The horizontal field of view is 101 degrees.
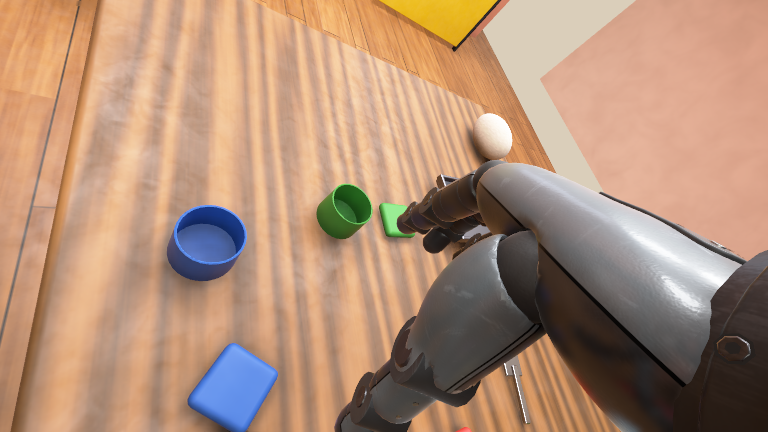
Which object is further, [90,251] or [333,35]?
[333,35]

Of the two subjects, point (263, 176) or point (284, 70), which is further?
point (284, 70)

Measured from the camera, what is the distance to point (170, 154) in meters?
0.44

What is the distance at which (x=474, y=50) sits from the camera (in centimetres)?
400.7

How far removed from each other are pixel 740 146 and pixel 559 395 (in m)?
4.69

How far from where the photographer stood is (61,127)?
1.04 metres

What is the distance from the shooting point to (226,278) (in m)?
0.41

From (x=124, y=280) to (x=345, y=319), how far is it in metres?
0.28

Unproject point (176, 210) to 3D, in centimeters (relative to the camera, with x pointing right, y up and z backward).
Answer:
(-26.9, 0.7, -41.3)

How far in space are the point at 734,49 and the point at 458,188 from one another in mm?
5571

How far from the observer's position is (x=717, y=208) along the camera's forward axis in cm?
363.4

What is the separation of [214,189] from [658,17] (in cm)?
593.1

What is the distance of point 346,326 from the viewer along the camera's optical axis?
47.8cm

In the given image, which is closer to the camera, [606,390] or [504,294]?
[606,390]

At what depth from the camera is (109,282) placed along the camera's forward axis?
342mm

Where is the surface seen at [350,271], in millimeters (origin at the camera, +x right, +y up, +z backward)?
(-55, -92, -527)

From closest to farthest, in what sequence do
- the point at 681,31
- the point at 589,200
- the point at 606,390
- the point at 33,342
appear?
the point at 606,390
the point at 589,200
the point at 33,342
the point at 681,31

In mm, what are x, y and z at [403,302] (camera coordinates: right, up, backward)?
(34, -152, -562)

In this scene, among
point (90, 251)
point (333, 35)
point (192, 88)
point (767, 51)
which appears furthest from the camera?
point (767, 51)

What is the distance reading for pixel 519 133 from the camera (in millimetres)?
3588

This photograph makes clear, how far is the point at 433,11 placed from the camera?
3064mm

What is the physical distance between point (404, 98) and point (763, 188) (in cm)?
467.4

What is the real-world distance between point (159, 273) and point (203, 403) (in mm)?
153
